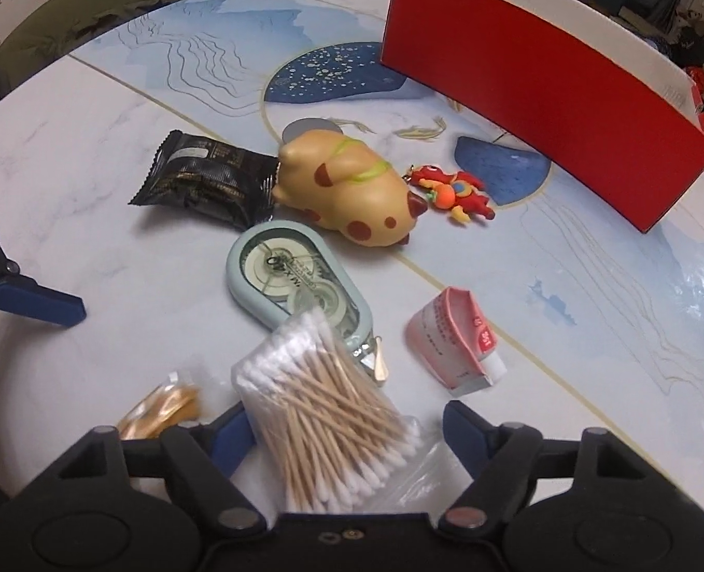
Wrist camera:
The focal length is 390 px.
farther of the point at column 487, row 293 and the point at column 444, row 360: point at column 487, row 293
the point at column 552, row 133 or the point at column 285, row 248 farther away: point at column 552, row 133
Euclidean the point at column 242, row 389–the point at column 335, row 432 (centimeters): 3.8
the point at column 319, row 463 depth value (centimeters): 13.2
